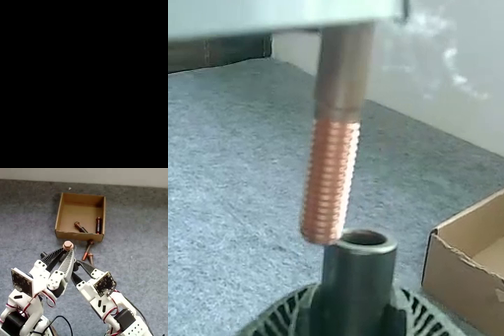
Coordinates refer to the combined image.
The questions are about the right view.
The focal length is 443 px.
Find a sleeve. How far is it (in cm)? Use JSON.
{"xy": [358, 299], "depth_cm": 10.8}
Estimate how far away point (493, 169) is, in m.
0.489
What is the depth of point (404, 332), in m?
0.110
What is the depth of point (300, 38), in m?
0.709
